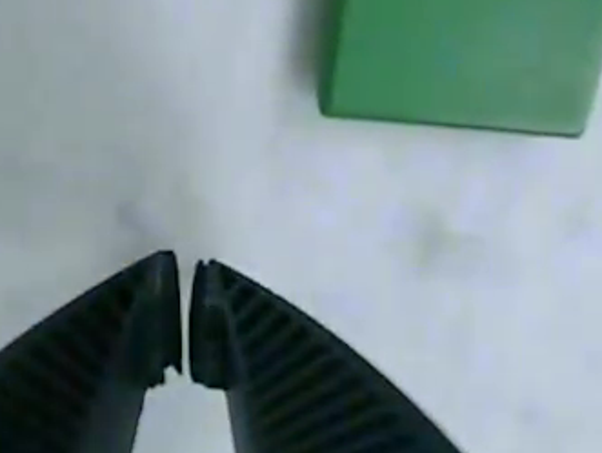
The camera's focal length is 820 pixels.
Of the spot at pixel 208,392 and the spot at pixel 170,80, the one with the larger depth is the spot at pixel 208,392.
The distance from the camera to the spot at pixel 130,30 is 110 mm.
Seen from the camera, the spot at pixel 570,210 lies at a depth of 128 mm.
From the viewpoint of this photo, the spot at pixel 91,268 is 126 mm away.
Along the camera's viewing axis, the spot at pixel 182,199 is 122 mm out.
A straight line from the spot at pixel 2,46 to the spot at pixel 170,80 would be 24 mm long.
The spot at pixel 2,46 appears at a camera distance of 110 mm.
